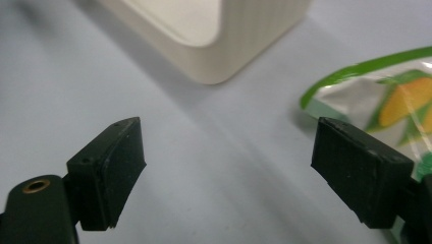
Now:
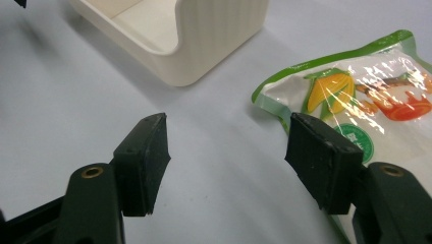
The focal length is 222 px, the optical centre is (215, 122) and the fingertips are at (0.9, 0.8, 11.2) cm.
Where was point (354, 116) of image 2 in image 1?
out of view
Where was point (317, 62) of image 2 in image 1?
[388, 61]
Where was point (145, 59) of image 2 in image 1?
[167, 50]
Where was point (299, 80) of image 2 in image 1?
[368, 85]
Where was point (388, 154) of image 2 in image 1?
out of view
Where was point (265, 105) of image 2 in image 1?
[318, 113]
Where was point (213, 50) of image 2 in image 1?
[253, 42]
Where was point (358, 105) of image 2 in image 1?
out of view
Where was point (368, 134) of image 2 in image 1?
out of view
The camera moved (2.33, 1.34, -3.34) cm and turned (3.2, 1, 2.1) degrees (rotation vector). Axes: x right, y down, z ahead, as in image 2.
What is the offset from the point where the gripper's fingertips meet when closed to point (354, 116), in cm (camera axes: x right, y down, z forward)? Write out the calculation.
Match in image 1: out of view, so can't triangulate
Estimated depth ≈ 14.0 cm
Right of the camera = (x - centre x) * depth / focal length = (354 - 215) * 14.0 / 222 = 8.8 cm
Down from the camera = (y - centre y) * depth / focal length = (116 - 122) * 14.0 / 222 = -0.4 cm
Offset = (right, down, depth) - fingertips = (8.8, -0.4, 14.0) - (0.9, 0.8, 11.2) = (7.9, -1.2, 2.8) cm
Between the fingers? no
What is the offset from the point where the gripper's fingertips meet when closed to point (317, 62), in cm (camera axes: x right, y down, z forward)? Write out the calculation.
Match in image 1: (388, 61)
Lens distortion: small
With the camera's turn undone = (388, 61) rotated by (-3.2, -1, -2.1) degrees = (377, 69)
Parallax in x = 377 - 317 = 60 px
Pixels from centre = 377 - 215 = 162 px
Depth = (focal length * move right - pixels from centre * move ahead) / parallax = (222 * 2.33 - 162 * (-3.34)) / 60 = (517.26 - (-541.08)) / 60 = 1058.34 / 60 = 17.6 cm
Right of the camera = (x - centre x) * depth / focal length = (317 - 215) * 17.6 / 222 = 8.1 cm
Down from the camera = (y - centre y) * depth / focal length = (62 - 122) * 17.6 / 222 = -4.8 cm
Offset = (right, down, depth) - fingertips = (8.1, -4.8, 17.6) - (0.9, 0.8, 11.2) = (7.2, -5.6, 6.4) cm
Between the fingers? no
